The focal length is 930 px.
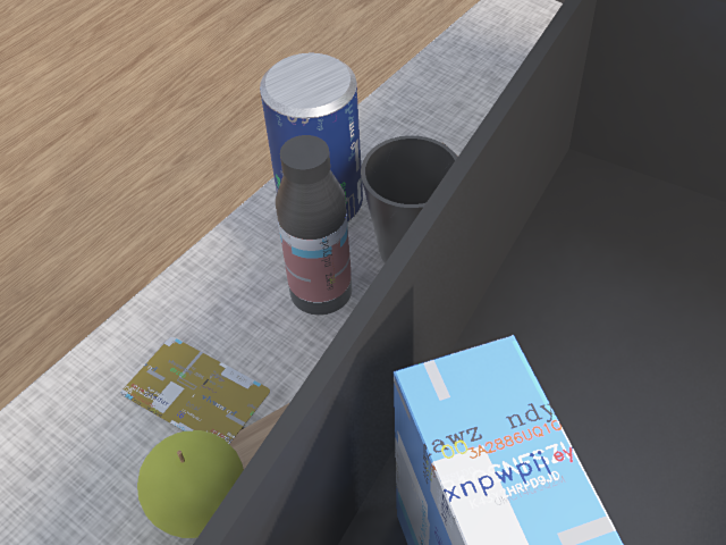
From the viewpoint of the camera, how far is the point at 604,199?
0.72m

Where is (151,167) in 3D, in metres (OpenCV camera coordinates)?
(-0.456, -0.227, 2.028)

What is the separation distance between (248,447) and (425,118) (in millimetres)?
332

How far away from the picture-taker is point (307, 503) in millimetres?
469

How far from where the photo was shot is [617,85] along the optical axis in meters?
0.68

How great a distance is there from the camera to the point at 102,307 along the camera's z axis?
1.80 metres

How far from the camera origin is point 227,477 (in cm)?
53.3

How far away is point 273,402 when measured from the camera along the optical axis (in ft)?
2.03

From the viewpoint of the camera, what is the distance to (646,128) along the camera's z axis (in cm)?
69.9

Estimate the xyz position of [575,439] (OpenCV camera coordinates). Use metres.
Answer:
(0.136, 0.107, 0.589)

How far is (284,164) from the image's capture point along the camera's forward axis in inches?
22.20

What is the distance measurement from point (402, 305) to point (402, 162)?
202 millimetres

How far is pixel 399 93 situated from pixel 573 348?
29.3 cm

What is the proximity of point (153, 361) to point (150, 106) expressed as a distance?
1613 mm
